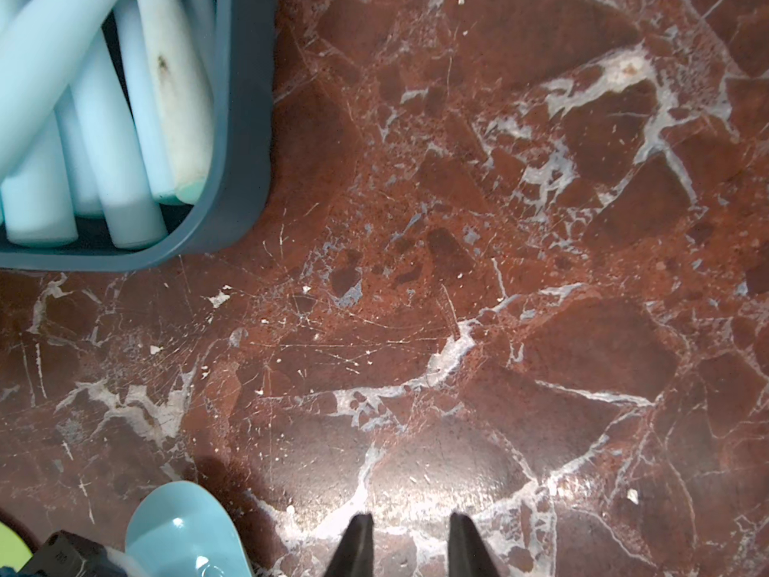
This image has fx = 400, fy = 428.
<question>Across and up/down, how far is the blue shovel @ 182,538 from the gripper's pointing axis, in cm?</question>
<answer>13.3 cm to the left / 13.0 cm down</answer>
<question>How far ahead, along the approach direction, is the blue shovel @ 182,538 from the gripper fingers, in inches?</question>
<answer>3.4 in</answer>
